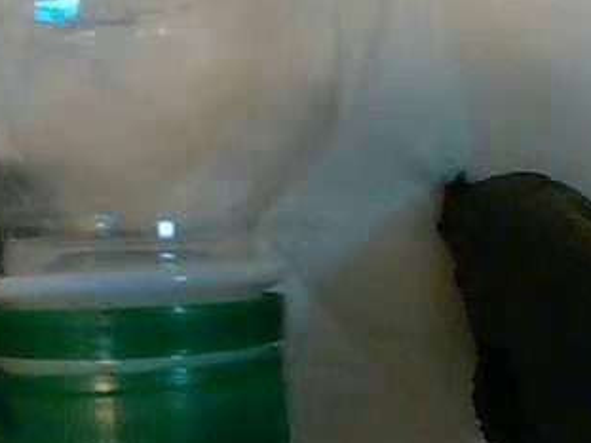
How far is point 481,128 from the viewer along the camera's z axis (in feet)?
0.369

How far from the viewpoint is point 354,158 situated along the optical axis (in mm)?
109

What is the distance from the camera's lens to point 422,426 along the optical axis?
0.101m

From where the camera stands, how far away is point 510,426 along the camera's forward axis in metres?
0.087

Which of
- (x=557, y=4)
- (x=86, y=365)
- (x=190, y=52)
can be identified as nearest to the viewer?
(x=86, y=365)

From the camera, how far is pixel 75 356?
0.071 meters

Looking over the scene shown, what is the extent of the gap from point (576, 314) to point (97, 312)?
45mm

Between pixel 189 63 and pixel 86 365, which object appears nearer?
pixel 86 365

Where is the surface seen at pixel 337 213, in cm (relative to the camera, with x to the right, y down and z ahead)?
(0.5, -0.1, 10.8)

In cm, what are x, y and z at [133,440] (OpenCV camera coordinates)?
(-1.5, 2.0, 7.1)

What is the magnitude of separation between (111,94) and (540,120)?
0.200 feet

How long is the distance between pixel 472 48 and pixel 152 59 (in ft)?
0.156

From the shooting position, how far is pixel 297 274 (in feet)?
0.350

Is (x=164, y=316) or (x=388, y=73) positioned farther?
(x=388, y=73)

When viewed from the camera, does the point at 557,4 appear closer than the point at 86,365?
No

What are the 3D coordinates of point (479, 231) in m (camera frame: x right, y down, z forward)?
(0.020, 0.001, 0.092)

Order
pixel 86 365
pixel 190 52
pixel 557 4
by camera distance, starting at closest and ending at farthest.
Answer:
pixel 86 365
pixel 190 52
pixel 557 4

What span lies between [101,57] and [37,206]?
2.1 centimetres

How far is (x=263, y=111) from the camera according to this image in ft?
0.320

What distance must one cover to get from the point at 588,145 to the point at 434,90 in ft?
0.075

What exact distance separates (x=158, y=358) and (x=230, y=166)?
3.2cm

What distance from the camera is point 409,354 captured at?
0.342 feet

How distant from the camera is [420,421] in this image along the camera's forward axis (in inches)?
3.99
